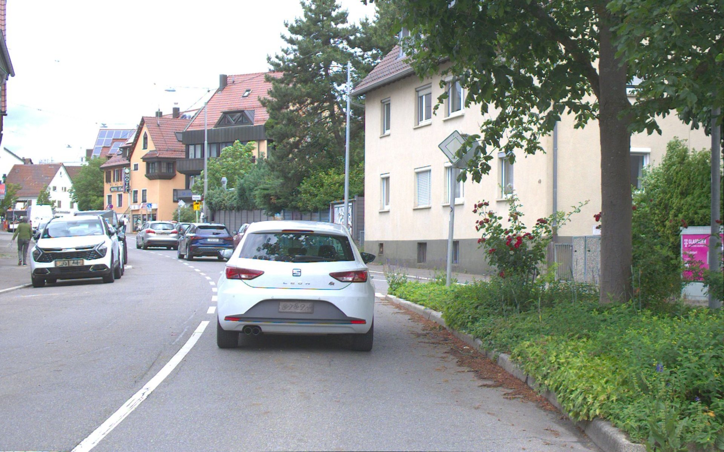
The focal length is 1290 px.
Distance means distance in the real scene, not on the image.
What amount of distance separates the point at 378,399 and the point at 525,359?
94.8 inches

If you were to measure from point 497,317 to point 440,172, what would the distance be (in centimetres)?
2892

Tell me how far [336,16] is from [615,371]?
166 feet

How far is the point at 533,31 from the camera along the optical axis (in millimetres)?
17276

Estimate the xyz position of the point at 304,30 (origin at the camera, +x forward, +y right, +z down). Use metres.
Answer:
(58.33, -2.51, -8.57)

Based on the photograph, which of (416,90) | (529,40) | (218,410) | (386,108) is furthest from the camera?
(386,108)

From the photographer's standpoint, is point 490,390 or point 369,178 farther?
point 369,178

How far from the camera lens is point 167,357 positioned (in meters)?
13.4

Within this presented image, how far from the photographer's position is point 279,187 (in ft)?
202

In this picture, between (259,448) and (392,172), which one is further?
(392,172)

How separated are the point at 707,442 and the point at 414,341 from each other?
859 centimetres

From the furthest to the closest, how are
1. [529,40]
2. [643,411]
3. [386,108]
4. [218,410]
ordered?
[386,108] > [529,40] > [218,410] > [643,411]

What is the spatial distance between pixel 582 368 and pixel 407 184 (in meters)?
38.0

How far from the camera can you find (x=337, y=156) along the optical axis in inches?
2297

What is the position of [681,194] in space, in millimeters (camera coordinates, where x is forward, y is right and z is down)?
(28431, 7079, -595)

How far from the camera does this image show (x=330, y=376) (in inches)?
467

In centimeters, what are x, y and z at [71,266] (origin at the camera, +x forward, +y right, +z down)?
(2958, -660, 102)

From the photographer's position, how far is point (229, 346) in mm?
13744

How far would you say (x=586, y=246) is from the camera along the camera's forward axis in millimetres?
33212

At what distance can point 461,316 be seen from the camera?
16.8 metres

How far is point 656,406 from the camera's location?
24.9 ft

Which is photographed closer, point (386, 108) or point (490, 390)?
point (490, 390)

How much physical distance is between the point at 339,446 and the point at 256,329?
521 cm
